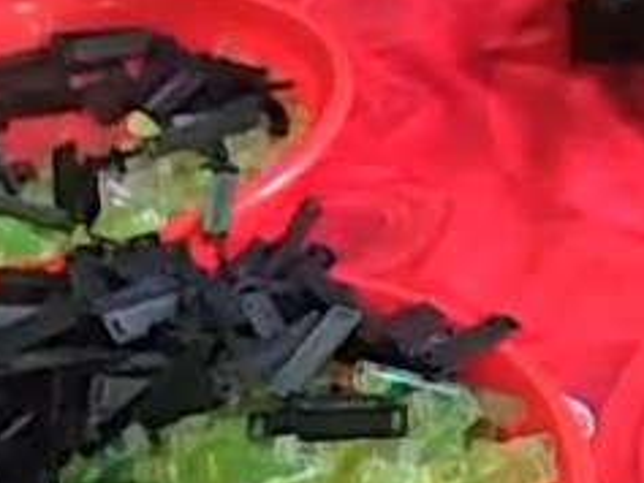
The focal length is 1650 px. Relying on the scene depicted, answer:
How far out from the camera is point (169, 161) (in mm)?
653

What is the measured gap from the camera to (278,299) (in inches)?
20.84

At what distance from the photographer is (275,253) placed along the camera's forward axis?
1.863 feet

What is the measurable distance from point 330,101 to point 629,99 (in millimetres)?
133

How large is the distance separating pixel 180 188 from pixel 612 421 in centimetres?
19.3

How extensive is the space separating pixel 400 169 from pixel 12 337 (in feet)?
0.737

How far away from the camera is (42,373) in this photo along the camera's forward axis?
49.1 cm

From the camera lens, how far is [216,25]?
78.0 cm

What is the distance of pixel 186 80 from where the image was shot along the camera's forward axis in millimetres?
748

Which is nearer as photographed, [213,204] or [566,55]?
[213,204]

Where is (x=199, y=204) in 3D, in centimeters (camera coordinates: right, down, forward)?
(-4.5, -1.4, 62.0)

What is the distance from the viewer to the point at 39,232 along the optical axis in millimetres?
620

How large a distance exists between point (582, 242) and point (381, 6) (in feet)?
0.768

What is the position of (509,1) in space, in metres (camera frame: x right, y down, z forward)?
(0.091, -0.117, 0.796)

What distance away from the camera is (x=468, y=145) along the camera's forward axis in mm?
696

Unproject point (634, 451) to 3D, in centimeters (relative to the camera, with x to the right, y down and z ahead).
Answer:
(10.0, 6.8, 52.3)

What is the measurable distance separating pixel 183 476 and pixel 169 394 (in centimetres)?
2.7

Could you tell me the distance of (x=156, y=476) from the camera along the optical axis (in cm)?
48.4

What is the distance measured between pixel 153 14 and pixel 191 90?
0.067m
